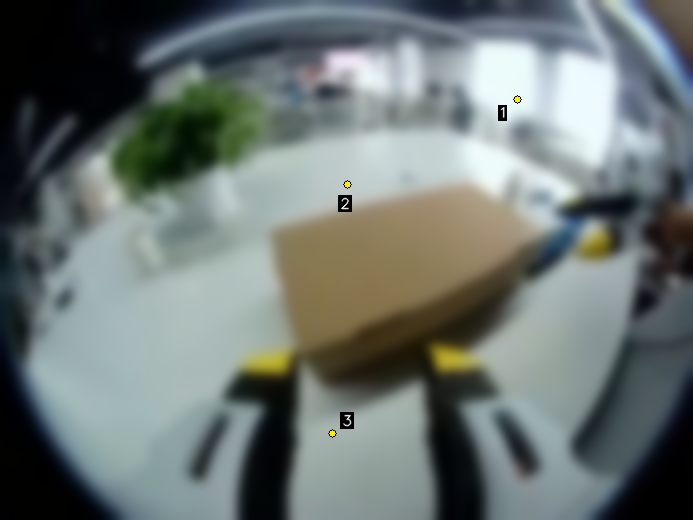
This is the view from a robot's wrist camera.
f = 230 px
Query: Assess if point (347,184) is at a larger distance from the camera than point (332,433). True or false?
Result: True.
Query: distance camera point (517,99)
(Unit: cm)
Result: 310.1 cm.
